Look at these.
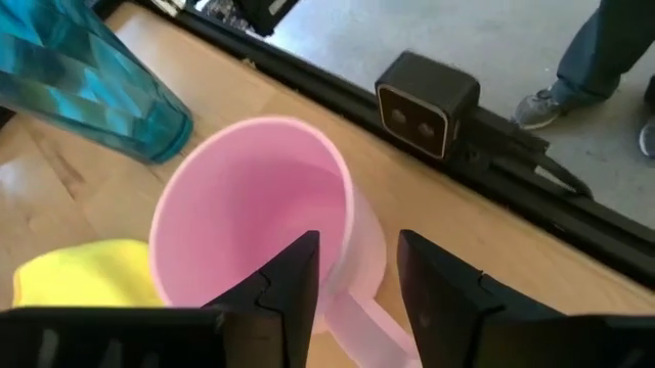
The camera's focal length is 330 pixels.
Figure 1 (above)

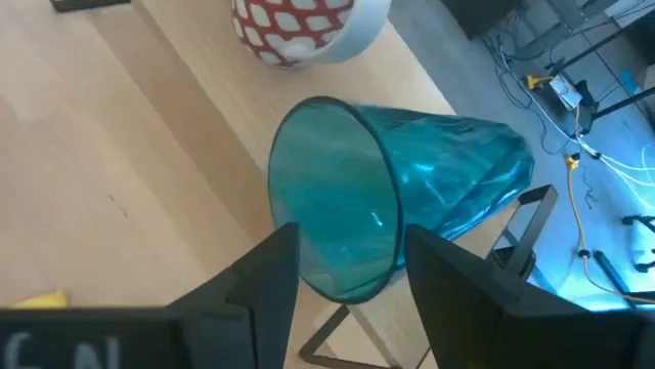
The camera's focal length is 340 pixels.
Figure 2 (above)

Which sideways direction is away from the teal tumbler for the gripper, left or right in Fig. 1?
Right

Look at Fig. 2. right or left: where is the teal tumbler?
Right

